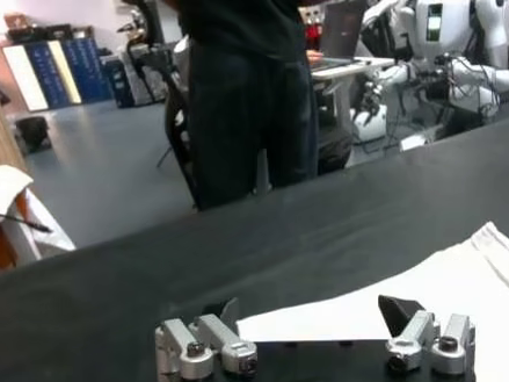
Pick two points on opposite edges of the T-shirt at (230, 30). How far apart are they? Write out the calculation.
True span ≈ 31.3 cm
Opposite edges: (187, 30), (304, 30)
Span in the image = 304 − 187 = 117 px
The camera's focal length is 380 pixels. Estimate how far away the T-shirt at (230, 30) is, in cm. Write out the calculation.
Depth = focal length × true span / span in the image = 380 × 31.3 / 117 = 101.7 cm
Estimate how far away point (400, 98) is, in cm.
366.3
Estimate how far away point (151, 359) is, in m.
0.343
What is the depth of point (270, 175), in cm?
133.7
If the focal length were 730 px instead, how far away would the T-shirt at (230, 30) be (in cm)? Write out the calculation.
Depth = focal length × true span / span in the image = 730 × 31.3 / 117 = 195.3 cm
